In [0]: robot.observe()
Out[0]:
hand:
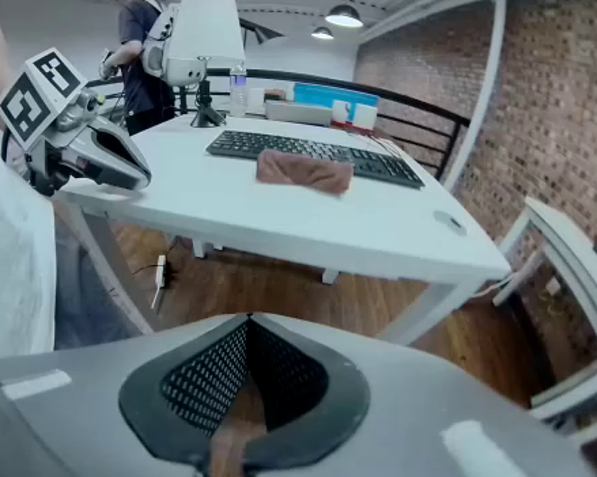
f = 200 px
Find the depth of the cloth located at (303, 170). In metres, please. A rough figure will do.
0.31 metres
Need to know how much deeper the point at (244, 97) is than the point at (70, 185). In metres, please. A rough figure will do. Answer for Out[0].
0.48 metres
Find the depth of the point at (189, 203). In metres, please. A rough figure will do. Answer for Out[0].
0.23 metres
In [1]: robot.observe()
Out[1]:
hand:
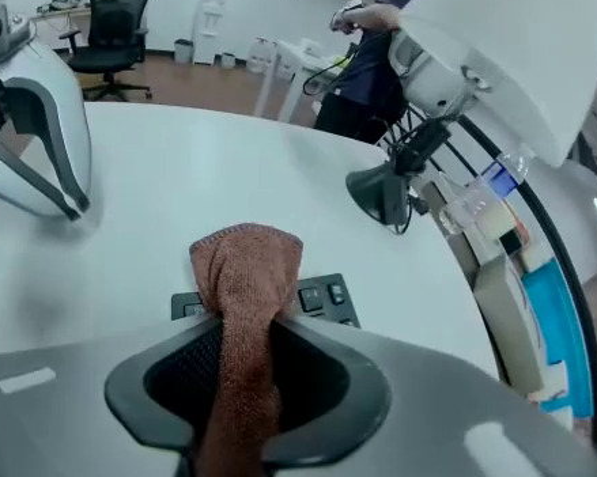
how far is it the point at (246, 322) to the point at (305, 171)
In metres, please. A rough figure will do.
0.21 metres
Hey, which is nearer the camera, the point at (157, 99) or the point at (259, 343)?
The point at (259, 343)
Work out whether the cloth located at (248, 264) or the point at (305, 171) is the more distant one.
The point at (305, 171)
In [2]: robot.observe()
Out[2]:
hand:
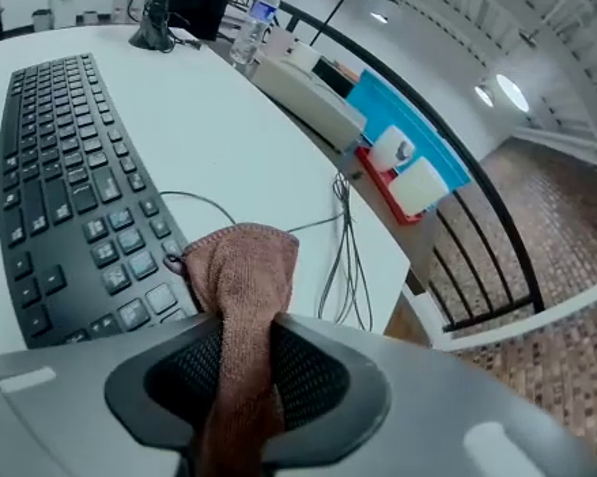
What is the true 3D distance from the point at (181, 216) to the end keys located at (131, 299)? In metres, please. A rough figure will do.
0.08 metres
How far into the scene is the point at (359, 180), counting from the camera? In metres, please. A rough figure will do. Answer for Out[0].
0.38 metres
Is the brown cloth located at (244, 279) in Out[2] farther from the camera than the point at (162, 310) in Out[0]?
No
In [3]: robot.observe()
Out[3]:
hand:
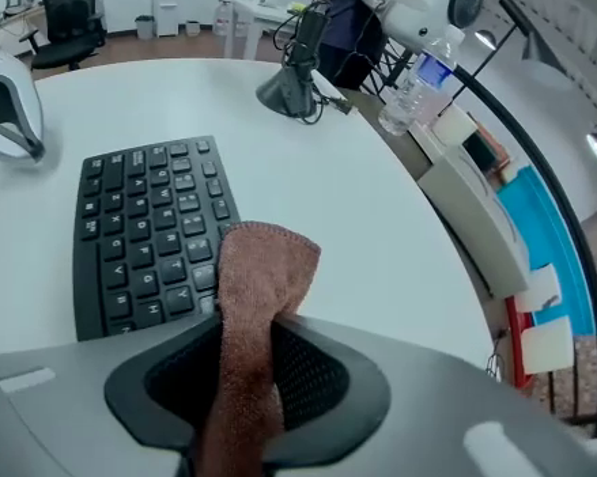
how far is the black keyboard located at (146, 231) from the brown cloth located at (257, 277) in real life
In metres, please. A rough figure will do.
0.08 metres
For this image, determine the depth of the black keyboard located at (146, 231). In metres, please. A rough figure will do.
0.11 metres
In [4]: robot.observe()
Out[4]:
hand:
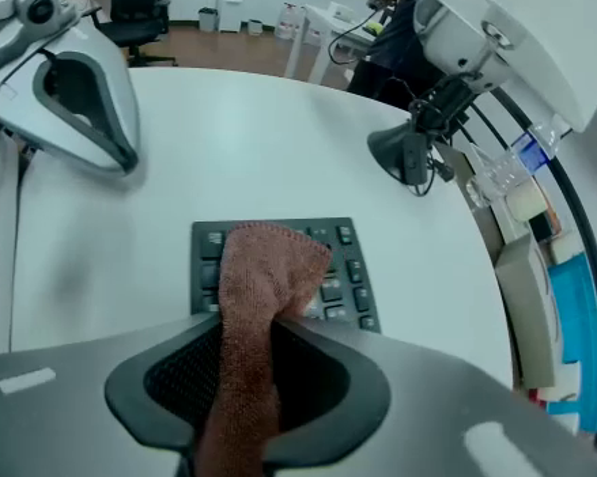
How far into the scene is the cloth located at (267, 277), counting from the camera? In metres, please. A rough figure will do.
0.11 metres
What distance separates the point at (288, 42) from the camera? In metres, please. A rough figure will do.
2.25 metres
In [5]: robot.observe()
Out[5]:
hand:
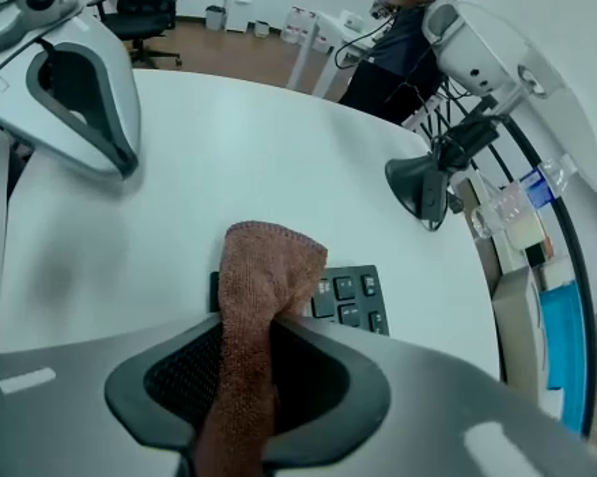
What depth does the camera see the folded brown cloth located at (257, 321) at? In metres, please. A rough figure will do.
0.10 metres
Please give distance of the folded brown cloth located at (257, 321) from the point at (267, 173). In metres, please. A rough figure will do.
0.13 metres
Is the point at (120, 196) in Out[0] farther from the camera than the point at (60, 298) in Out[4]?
Yes
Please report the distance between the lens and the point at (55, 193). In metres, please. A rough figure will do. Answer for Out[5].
0.09 metres
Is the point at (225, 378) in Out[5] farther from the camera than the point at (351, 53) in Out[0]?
No
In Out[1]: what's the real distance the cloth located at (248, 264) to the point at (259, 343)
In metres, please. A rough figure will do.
0.04 metres
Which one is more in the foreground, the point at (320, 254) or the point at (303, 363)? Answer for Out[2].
The point at (303, 363)
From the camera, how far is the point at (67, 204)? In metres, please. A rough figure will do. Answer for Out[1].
0.07 metres
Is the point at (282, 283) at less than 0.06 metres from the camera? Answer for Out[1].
No
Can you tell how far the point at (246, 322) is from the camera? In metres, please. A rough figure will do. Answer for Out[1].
0.10 metres
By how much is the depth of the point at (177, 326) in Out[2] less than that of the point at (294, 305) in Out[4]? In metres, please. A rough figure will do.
0.04 metres
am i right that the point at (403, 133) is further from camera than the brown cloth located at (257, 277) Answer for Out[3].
Yes
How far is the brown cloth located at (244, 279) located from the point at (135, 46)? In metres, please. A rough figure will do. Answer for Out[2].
0.49 metres
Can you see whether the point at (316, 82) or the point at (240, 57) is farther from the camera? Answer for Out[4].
The point at (240, 57)
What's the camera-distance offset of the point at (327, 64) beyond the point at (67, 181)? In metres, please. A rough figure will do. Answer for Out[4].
0.78 metres
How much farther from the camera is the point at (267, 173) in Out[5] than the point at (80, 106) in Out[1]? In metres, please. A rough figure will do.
0.12 metres
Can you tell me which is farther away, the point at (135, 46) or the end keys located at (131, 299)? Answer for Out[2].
The point at (135, 46)
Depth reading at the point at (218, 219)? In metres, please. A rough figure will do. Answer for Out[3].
0.14 metres
